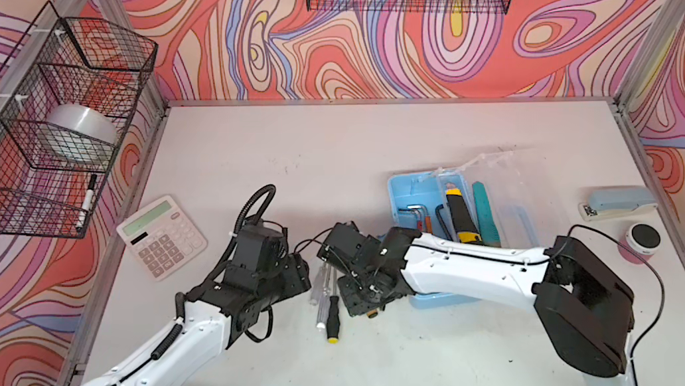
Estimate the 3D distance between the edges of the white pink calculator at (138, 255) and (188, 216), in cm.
11.6
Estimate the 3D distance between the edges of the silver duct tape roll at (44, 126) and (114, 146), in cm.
9.5
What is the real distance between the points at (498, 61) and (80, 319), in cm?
106.1
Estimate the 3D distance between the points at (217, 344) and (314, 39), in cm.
75.4
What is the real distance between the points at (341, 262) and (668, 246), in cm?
70.8
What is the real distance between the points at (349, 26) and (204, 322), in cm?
75.4
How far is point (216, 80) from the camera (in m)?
1.229
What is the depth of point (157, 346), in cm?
51.2
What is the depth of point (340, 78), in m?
1.230
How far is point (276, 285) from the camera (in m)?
0.755
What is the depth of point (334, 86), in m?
1.254
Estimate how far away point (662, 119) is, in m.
1.127
